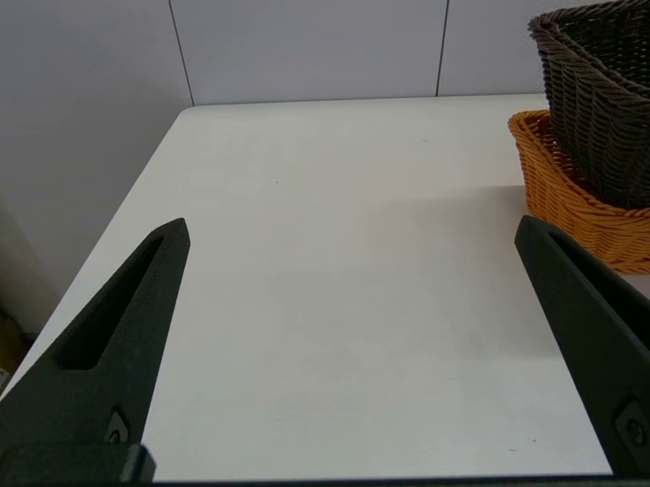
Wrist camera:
What's the camera depth reading for the spot at pixel (327, 324)? Tell me briefly.
The camera is separated from the spot at pixel (327, 324) by 0.357 meters.
What depth would a depth sensor at the camera report for the spot at pixel (258, 252)? Tell me briefly.
The range from the camera to the spot at pixel (258, 252) is 0.426 meters.
What is the depth value of the spot at pixel (357, 40)? Tell me briefly.
The z-distance from the camera to the spot at pixel (357, 40) is 0.647 meters.
